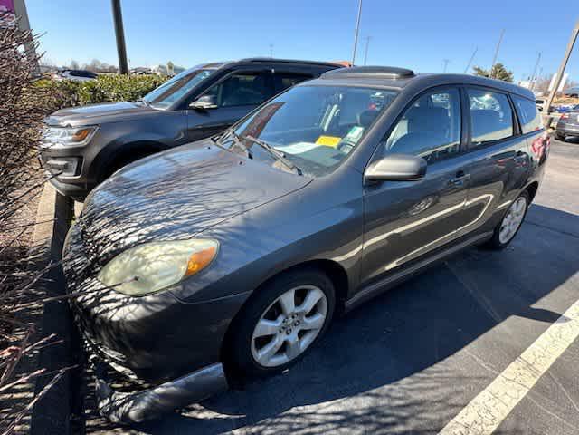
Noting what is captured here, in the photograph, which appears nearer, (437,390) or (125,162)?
(437,390)

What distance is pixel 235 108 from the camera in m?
4.69

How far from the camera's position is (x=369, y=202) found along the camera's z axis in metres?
2.14

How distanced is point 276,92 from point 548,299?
3.99m

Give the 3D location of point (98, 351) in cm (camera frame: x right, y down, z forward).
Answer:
(-95, 66, 177)

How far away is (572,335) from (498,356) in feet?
2.36

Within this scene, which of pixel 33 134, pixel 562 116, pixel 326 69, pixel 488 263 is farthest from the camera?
pixel 562 116

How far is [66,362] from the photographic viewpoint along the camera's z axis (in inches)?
83.4

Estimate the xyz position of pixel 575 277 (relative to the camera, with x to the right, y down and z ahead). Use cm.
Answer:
(273, 57, 339)

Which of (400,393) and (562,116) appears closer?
(400,393)

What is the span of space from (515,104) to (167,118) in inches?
145

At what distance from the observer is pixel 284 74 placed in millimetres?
5129

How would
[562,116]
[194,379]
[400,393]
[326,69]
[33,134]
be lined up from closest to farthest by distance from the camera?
1. [194,379]
2. [400,393]
3. [33,134]
4. [326,69]
5. [562,116]

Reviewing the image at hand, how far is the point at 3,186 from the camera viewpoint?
207cm

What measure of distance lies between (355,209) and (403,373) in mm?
1057

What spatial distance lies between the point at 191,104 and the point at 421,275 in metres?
3.25

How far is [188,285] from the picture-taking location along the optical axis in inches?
63.9

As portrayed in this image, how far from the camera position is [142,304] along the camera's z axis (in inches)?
63.6

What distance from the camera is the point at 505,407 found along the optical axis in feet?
6.54

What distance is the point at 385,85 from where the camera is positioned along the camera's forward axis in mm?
2580

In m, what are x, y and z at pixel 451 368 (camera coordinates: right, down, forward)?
(1.03, 0.95, 2.25)

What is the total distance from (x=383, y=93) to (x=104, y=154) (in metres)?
2.94

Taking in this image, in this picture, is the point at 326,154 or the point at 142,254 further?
the point at 326,154
